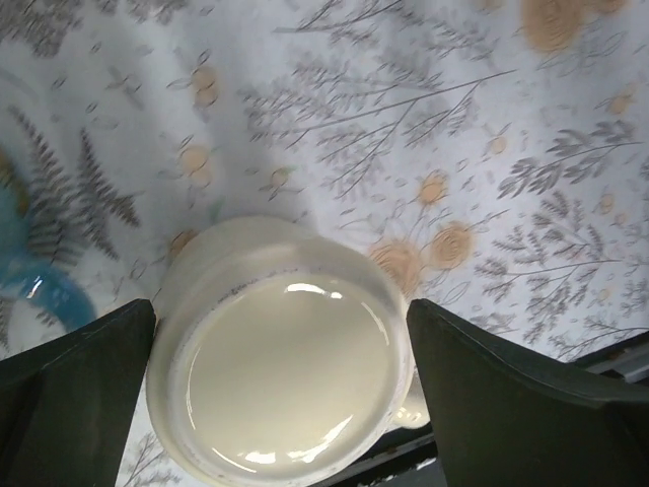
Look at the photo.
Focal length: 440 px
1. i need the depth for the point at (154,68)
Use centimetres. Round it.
19
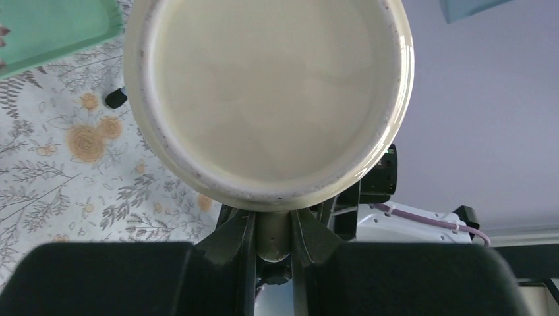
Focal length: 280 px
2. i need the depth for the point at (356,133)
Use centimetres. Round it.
10
